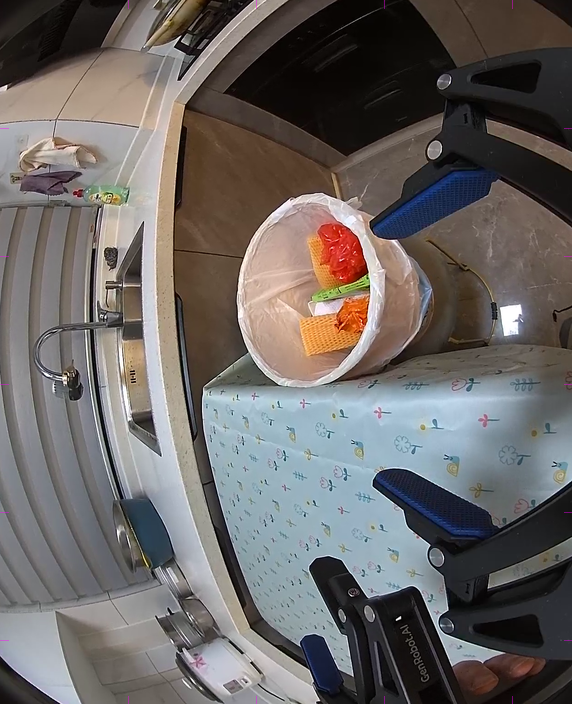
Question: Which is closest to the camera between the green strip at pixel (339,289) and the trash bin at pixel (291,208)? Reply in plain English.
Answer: The trash bin, I think.

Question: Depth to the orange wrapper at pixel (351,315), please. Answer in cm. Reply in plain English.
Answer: Close to 39.7cm.

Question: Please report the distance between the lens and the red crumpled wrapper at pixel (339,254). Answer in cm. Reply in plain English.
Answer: Close to 34.6cm.

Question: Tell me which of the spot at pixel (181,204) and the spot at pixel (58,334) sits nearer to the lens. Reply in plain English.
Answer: It's the spot at pixel (181,204).

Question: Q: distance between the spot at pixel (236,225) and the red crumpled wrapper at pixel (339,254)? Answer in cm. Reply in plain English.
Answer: Around 42.8cm, point to point.

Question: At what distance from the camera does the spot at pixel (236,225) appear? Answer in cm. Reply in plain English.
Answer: Depth: 67.1cm.

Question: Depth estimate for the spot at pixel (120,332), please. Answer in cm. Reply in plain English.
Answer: Estimated at 88.1cm.

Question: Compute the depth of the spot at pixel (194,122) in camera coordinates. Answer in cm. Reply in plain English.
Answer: About 59.0cm.

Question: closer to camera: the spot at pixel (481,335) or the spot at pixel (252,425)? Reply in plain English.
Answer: The spot at pixel (252,425), by the look of it.

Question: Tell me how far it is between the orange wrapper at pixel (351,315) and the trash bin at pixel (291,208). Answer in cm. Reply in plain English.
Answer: 17.2cm

